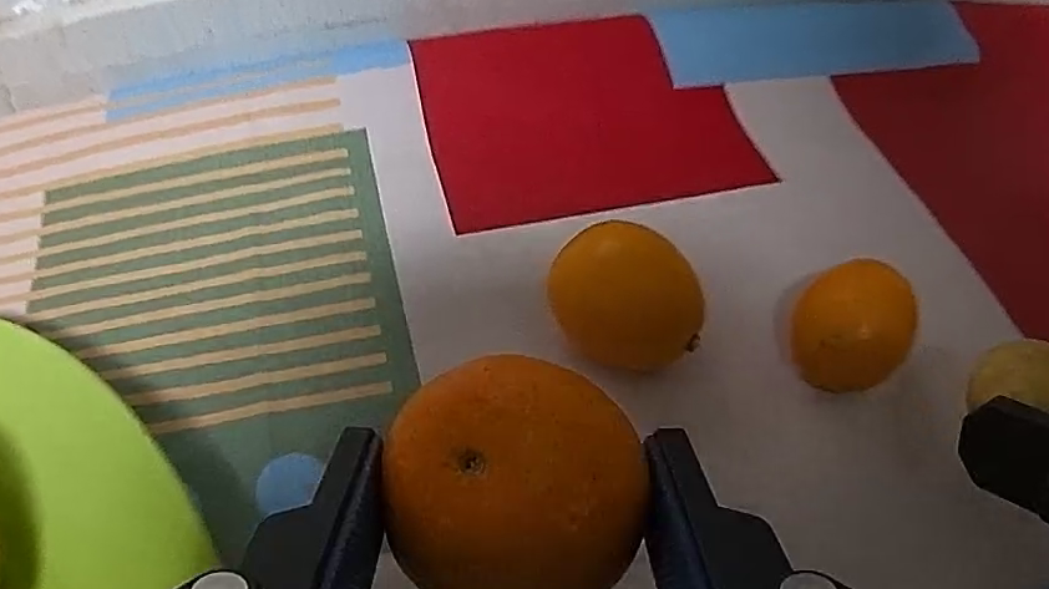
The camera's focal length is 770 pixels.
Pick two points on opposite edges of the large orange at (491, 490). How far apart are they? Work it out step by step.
Physical span ≈ 3.8 cm
Edge pixels: (383, 490), (648, 490)
Span in pixels = 648 − 383 = 265 px
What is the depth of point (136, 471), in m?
0.136
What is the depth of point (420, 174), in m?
0.225
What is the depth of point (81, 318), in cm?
18.4
